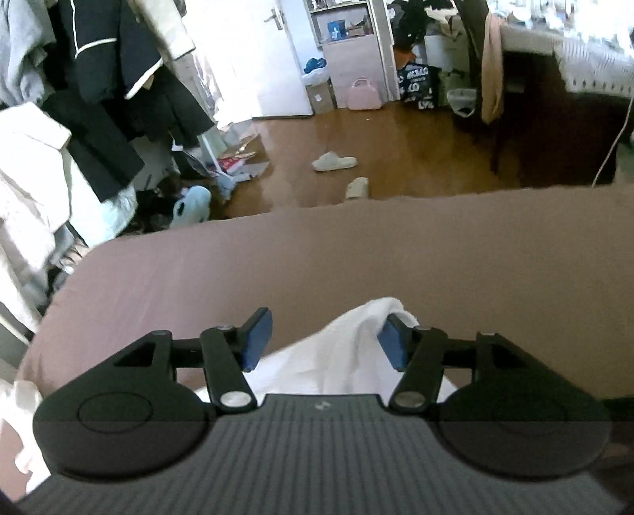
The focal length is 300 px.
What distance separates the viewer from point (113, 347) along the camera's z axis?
306 mm

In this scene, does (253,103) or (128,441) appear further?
(253,103)

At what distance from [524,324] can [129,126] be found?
51.64 inches

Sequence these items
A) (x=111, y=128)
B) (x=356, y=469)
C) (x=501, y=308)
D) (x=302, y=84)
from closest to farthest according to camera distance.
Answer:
(x=356, y=469) < (x=501, y=308) < (x=111, y=128) < (x=302, y=84)

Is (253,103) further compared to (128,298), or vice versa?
(253,103)

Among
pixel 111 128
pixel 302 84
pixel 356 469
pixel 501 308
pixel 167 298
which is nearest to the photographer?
pixel 356 469

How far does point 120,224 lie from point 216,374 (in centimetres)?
98.4

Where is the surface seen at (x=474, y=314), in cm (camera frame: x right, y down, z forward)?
(14.4, 5.1, 24.8)

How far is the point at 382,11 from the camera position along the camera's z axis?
1.947 m

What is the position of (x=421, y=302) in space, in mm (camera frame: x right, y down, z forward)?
(96, 41, 269)

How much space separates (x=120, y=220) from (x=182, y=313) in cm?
72.6

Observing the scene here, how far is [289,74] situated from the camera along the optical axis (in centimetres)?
257.3

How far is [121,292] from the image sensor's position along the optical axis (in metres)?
0.376

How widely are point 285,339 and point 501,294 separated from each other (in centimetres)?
21.7

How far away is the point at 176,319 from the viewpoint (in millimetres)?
316

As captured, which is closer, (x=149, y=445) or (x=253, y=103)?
(x=149, y=445)

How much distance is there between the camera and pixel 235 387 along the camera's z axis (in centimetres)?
6.7

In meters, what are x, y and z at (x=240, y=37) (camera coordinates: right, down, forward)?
(-0.824, -2.298, 2.353)

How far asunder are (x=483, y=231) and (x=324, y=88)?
2.830 meters

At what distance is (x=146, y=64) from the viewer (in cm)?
75.3

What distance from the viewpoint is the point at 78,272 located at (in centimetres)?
46.4

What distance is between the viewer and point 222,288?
1.099 ft

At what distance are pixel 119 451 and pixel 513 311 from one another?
30.0cm
